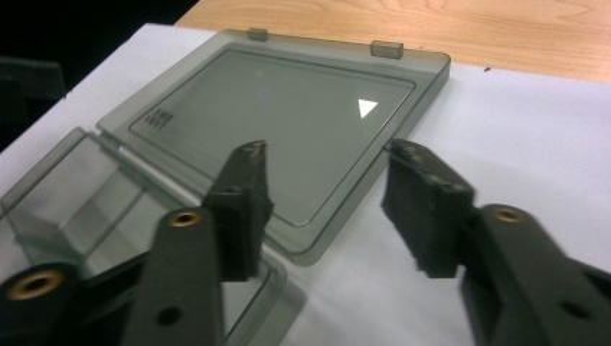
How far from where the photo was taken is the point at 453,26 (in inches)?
9.07

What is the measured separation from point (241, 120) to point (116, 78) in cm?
21.1

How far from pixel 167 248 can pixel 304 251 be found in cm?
8.8

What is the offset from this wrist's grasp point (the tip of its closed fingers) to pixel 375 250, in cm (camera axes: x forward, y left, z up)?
(2.7, -2.3, -2.8)

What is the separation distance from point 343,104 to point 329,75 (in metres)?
0.033

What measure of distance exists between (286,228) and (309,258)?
2.1cm

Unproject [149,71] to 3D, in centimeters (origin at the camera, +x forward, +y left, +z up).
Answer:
(32.3, 16.2, 10.5)

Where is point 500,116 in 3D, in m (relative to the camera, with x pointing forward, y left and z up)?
(0.154, -0.097, 0.028)

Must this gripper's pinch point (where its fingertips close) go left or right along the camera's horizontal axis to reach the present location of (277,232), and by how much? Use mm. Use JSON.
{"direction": "left", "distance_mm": 23}

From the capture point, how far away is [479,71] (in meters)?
0.173

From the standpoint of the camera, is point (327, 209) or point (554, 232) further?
point (327, 209)

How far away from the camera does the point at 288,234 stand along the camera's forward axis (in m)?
0.156

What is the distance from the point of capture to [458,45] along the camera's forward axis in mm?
218

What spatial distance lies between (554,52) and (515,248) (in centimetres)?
18.7

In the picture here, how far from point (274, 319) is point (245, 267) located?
0.063 metres

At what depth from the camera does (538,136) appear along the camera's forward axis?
141mm

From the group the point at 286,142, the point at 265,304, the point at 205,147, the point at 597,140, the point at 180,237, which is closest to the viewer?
the point at 180,237

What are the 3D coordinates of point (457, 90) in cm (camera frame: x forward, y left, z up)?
(17.2, -8.4, 4.6)

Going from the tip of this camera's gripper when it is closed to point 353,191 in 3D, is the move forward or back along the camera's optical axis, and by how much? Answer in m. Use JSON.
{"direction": "forward", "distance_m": 0.041}

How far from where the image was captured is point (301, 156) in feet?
0.603

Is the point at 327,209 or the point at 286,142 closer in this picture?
the point at 327,209

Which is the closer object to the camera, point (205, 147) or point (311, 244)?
point (311, 244)

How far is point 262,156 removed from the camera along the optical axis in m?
0.099

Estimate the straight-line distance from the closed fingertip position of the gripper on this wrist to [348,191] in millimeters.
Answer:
50

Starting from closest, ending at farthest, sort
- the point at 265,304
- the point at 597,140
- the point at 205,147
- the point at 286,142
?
the point at 265,304 < the point at 597,140 < the point at 286,142 < the point at 205,147

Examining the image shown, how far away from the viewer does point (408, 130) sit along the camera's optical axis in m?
0.168

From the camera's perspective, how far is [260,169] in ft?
0.306
